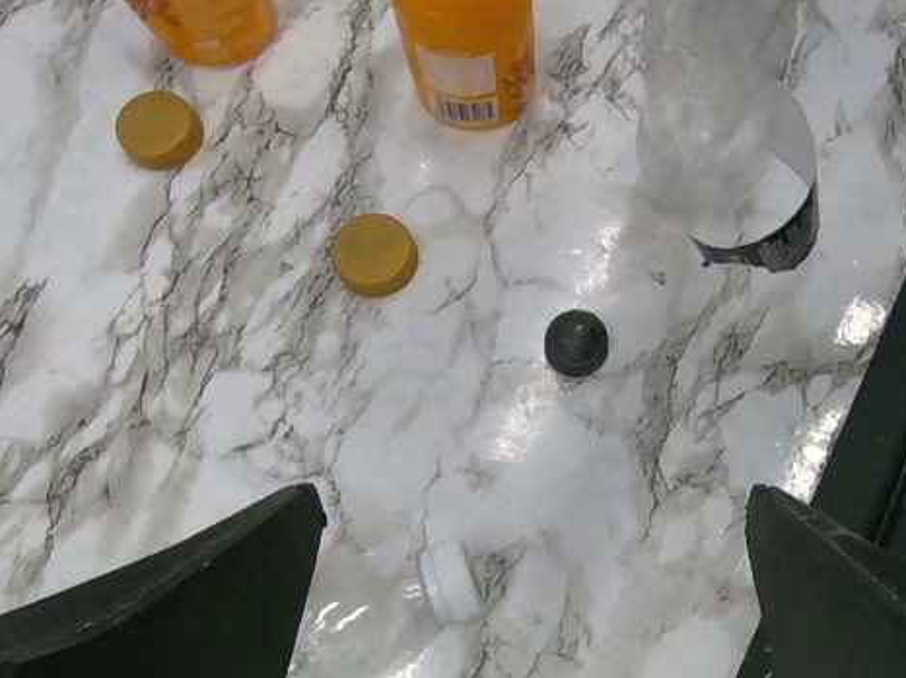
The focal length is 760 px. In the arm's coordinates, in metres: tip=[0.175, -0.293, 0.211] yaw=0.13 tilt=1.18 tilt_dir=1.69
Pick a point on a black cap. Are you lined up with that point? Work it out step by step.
Black cap: at (578, 340)
Spot straight below the gripper: (545, 587)
Error right in the picture ~ 0.015 m
Error up in the picture ~ 0.109 m
Picture right, in the arm's axes = (cos(yaw), sin(yaw)) = (cos(0.13), sin(0.13)) = (0.992, 0.130)
Picture up, in the arm's axes = (-sin(yaw), cos(yaw)) = (-0.130, 0.992)
Move = error right * picture right + error up * picture up = 0.015 * (0.992, 0.130) + 0.109 * (-0.130, 0.992) = (0.001, 0.110) m
Goal = tip + move = (0.175, -0.293) + (0.001, 0.110) = (0.176, -0.183) m
Length of the move = sqrt(0.001**2 + 0.110**2) = 0.110 m
Lined up (within 0.02 m)? 0.110 >= 0.02, so no
